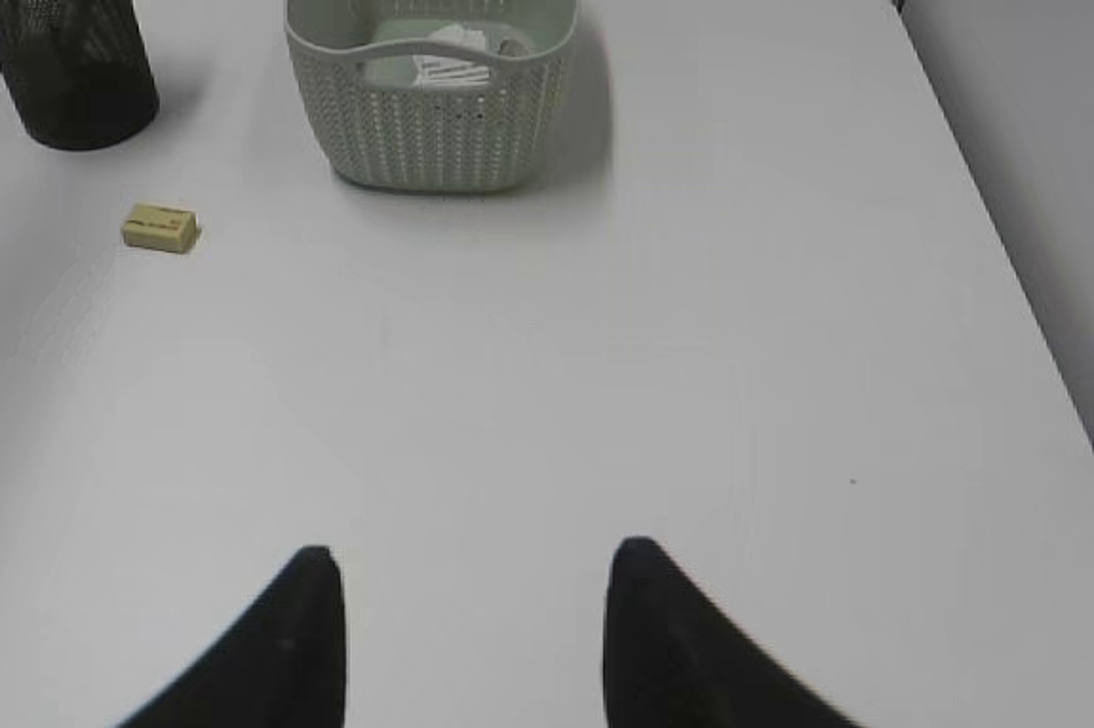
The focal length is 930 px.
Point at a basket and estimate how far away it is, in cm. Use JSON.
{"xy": [470, 132], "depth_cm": 48.1}
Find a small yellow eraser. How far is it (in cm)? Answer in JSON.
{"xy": [166, 229], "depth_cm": 48.4}
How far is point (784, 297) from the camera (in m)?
0.482
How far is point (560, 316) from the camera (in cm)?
47.0
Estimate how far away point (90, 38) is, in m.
0.505
